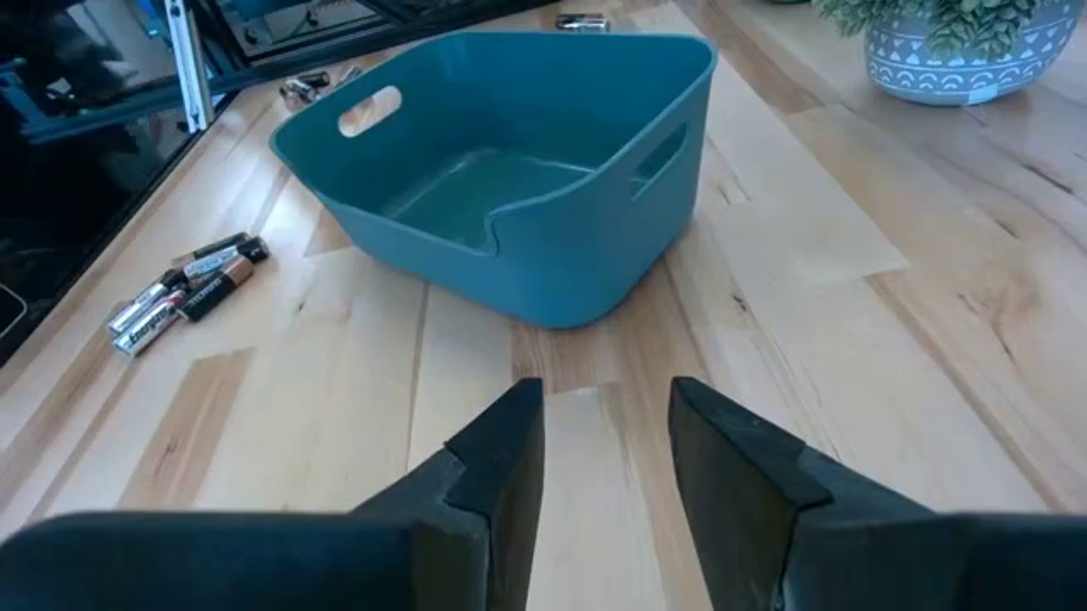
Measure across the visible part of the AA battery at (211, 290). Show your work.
Real span ≈ 4.8 cm
Edge pixels: (184, 316), (247, 259)
Span in the image = √((247 − 184)² + (316 − 259)²) = 85 px
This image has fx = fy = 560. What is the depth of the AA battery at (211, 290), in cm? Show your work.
Depth = focal length × real span / span in the image = 560 × 4.8 / 85 = 31.6 cm
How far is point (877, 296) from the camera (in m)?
0.227
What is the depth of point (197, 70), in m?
0.597
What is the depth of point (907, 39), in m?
0.276
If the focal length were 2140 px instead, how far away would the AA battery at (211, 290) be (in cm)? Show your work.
Depth = focal length × real span / span in the image = 2140 × 4.8 / 85 = 120.8 cm
